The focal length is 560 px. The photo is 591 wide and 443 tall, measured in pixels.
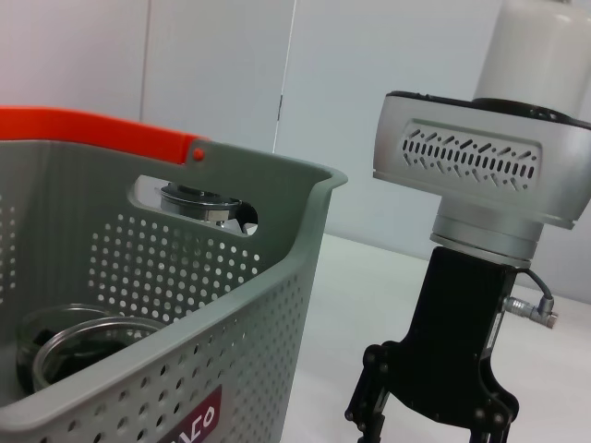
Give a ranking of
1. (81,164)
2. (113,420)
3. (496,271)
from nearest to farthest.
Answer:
(113,420)
(496,271)
(81,164)

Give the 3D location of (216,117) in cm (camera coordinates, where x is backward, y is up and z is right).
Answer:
(-75.3, 14.5, -9.8)

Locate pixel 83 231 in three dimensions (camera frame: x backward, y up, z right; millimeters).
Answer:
(-445, -5, -162)

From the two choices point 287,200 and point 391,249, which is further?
point 391,249

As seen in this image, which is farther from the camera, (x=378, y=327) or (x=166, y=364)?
(x=378, y=327)

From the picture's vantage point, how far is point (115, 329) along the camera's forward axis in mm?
321

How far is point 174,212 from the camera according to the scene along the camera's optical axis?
55.2cm

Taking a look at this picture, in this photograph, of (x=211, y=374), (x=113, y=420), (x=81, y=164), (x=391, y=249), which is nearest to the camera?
(x=113, y=420)

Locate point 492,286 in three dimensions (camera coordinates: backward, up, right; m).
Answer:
(-0.274, -0.030, 0.098)

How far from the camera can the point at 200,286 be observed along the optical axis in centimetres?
42.2

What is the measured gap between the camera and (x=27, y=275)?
0.438 meters

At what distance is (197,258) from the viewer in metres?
0.420

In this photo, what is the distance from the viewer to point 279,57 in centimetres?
88.9

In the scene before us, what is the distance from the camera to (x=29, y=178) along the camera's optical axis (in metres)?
0.421

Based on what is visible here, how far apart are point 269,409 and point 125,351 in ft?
0.536

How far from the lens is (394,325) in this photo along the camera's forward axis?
0.612m

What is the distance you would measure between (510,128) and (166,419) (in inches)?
7.39

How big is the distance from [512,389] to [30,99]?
1.602 feet

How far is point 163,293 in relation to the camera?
43.6 cm

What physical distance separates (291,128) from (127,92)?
1.313 feet

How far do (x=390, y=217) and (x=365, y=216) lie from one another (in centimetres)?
4.1

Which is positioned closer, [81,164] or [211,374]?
[211,374]

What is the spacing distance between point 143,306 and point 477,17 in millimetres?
625
